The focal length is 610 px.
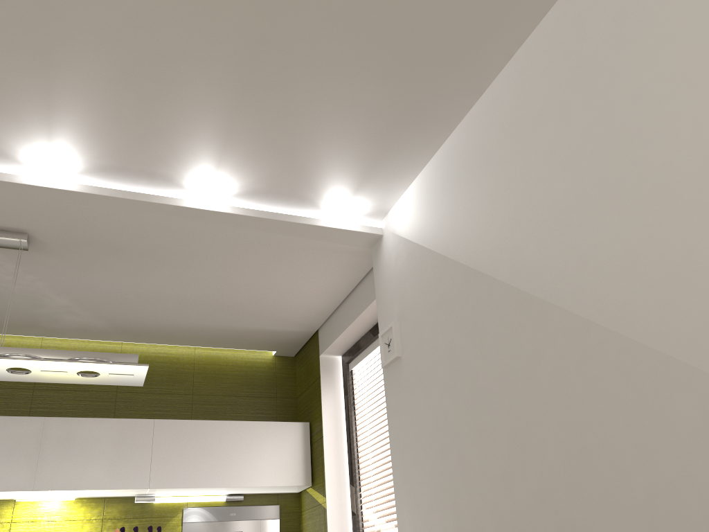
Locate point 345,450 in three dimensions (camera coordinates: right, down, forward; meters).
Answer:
(-0.06, 1.24, 4.14)

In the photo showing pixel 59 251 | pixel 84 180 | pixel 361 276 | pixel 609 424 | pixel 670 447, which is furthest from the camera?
pixel 361 276

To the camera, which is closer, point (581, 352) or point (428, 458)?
point (581, 352)

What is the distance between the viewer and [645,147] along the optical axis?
65.8 inches

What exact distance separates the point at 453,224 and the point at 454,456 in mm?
939

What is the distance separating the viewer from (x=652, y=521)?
1.52 meters

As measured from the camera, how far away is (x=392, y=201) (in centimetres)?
316

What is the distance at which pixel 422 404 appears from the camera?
2677 millimetres

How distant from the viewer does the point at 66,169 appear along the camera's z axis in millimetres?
2735

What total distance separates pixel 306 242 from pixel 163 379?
1878 mm

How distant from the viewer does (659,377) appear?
1548 millimetres

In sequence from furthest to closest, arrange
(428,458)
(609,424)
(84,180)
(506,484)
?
(84,180)
(428,458)
(506,484)
(609,424)

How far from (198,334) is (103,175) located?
1797 millimetres

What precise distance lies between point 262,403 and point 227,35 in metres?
3.13

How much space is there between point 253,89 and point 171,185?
0.77m

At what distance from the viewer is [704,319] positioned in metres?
1.45

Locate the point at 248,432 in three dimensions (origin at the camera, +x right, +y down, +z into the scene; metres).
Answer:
(-0.72, 1.13, 4.18)

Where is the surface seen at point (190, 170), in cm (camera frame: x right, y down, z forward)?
(-75, -44, 280)

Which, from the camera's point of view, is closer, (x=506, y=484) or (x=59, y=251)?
(x=506, y=484)

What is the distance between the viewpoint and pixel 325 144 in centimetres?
271

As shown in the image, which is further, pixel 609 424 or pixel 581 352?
pixel 581 352

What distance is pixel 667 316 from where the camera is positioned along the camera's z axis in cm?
155

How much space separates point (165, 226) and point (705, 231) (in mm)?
2387
